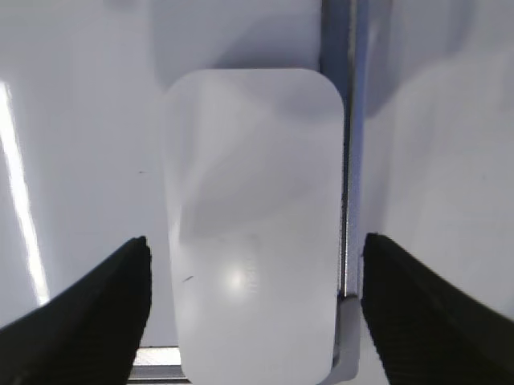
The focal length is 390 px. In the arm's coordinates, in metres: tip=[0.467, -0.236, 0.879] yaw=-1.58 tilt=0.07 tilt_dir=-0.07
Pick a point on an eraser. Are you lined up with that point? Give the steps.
Eraser: pixel (253, 217)
Spot straight below the gripper: (253, 222)
Gap right in the image ≈ 0.000 m
Gap up in the image ≈ 0.002 m
Image right, in the arm's axes = (cos(yaw), sin(yaw)) = (cos(-1.58), sin(-1.58)) = (-0.009, -1.000)
Image up, in the arm's axes = (-sin(yaw), cos(yaw)) = (1.000, -0.009)
Move = gap right × image right + gap up × image up = 0.000 × (-0.009, -1.000) + 0.002 × (1.000, -0.009) = (0.002, 0.000) m
Goal = tip + move = (0.467, -0.236) + (0.002, 0.000) = (0.469, -0.236) m
Length of the move = √(0.002² + 0.000²) = 0.002 m
Lined up (within 0.02 m)? 0.002 < 0.02, so yes
